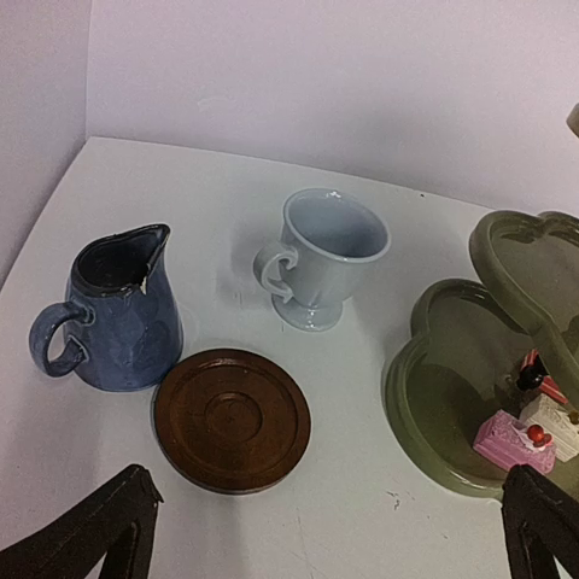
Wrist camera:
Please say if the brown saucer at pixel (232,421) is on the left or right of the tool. Left
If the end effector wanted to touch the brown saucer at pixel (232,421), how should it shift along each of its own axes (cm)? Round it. Left by 7 cm, then down by 11 cm, then forward by 14 cm
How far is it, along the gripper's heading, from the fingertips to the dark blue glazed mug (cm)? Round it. 13 cm
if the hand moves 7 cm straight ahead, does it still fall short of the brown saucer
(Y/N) Y
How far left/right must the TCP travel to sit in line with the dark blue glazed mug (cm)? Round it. Left by 13 cm
